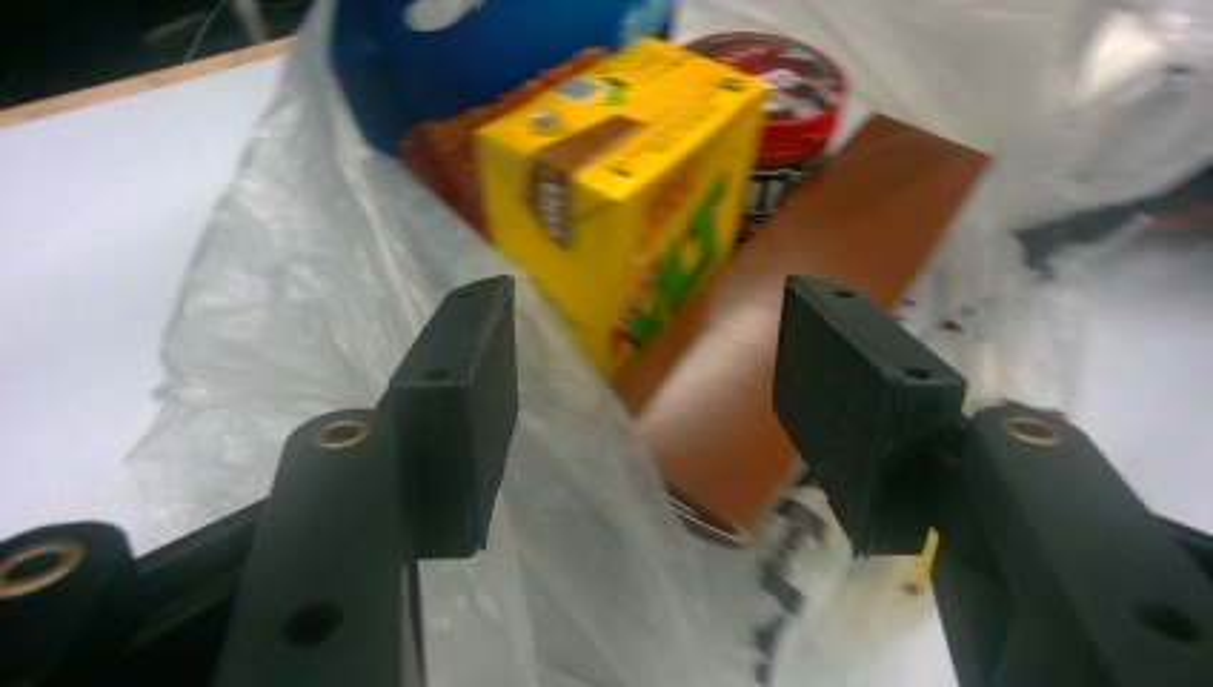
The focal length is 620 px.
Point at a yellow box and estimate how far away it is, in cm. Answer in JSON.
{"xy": [639, 178], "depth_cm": 12.8}
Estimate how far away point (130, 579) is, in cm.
6.0
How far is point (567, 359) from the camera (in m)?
0.160
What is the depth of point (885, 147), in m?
0.229
